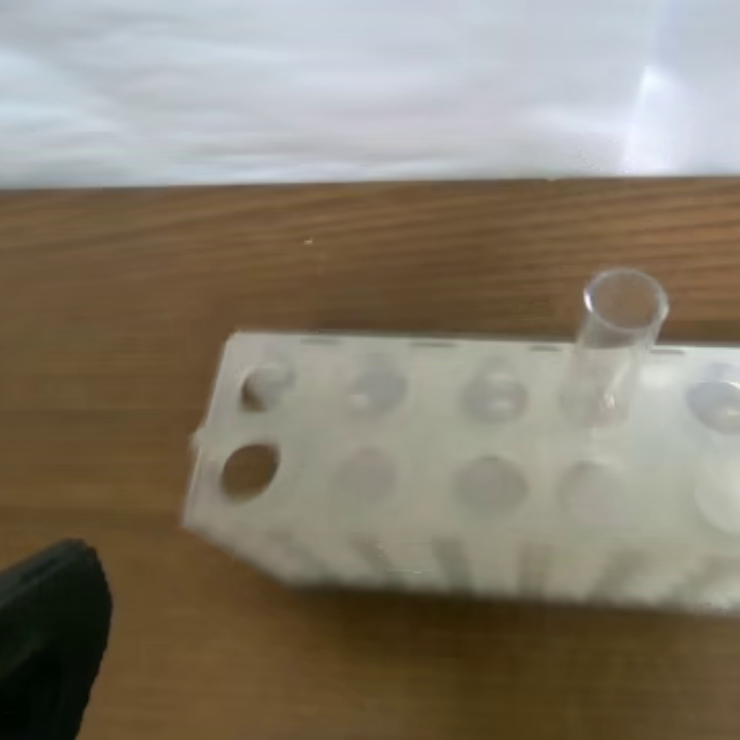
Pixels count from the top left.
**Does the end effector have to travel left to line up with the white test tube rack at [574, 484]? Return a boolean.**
False

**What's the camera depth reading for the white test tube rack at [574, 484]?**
Somewhere near 16.6 centimeters.

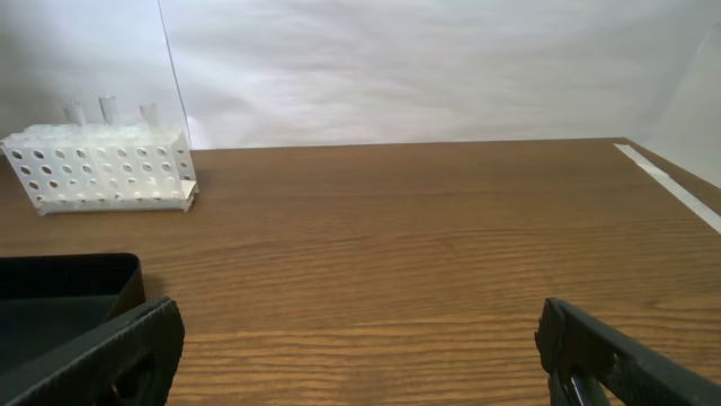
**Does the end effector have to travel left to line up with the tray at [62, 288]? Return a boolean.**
True

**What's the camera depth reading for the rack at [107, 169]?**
Somewhere near 42.0 centimeters.

